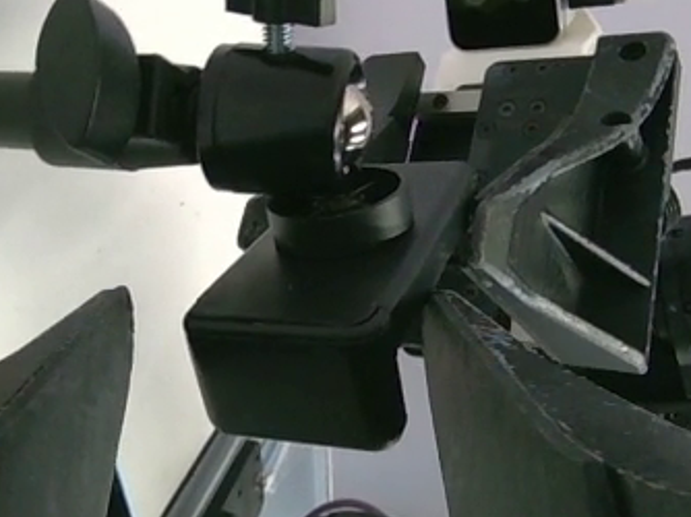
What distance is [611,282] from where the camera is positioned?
0.730 ft

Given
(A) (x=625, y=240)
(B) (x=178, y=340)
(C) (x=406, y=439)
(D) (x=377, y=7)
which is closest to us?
(A) (x=625, y=240)

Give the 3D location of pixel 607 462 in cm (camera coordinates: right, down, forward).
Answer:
(2.3, 1.8, 7.5)

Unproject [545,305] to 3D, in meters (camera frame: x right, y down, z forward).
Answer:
(0.046, 0.011, 0.193)

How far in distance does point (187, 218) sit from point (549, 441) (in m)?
0.439

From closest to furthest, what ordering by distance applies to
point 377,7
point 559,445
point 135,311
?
point 559,445 < point 135,311 < point 377,7

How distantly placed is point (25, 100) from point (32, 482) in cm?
10.2

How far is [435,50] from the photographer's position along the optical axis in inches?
27.16

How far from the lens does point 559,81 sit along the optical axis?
0.258m

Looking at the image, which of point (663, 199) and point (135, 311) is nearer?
point (663, 199)

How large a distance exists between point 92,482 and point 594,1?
0.243 m

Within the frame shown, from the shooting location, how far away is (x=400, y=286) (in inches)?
5.97

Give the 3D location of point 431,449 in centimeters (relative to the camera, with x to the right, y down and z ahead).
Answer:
(9.0, 20.2, 88.6)

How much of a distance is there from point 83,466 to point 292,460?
0.692 m

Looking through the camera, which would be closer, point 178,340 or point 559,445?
point 559,445

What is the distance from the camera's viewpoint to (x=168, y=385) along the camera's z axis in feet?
1.650

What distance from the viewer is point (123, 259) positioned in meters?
0.431

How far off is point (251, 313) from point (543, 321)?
75 millimetres

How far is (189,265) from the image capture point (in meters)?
0.514

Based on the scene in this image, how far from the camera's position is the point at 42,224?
1.166ft

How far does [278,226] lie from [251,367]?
0.100ft

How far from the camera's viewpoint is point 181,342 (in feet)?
1.694
